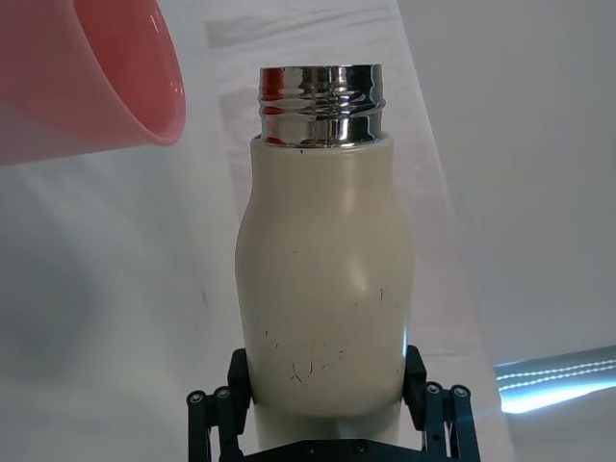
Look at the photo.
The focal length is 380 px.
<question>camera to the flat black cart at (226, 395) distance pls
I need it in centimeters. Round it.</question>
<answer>no flat black cart in view</answer>
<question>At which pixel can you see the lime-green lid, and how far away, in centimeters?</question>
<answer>no lime-green lid in view</answer>
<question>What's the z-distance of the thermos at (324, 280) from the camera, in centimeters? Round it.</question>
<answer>11 centimeters</answer>
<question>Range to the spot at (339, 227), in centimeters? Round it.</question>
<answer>11 centimeters</answer>
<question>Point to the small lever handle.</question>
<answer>not in view</answer>
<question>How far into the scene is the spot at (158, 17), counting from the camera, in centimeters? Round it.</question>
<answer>14 centimeters</answer>
